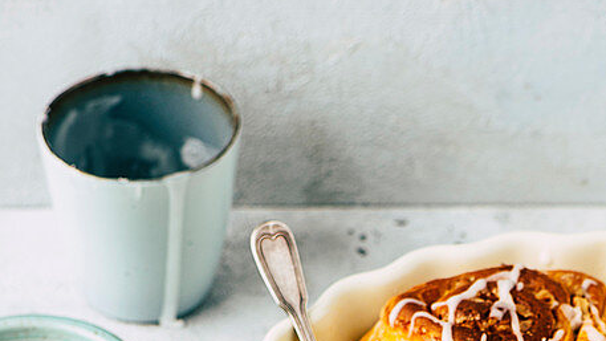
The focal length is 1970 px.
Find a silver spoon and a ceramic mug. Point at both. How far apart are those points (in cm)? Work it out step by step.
Silver spoon: pixel (296, 309), depth ≈ 75.1 cm
Ceramic mug: pixel (142, 186), depth ≈ 79.4 cm
Difference in the image plane ≈ 8.5 cm
Depth difference = 79.4 - 75.1 = 4.3 cm
Total distance = sqrt(difference in the image plane^2 + depth difference^2) = sqrt(8.5^2 + 4.3^2) = 9.5 cm
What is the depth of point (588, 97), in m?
0.901
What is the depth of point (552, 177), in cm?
93.5
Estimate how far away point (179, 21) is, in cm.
85.9
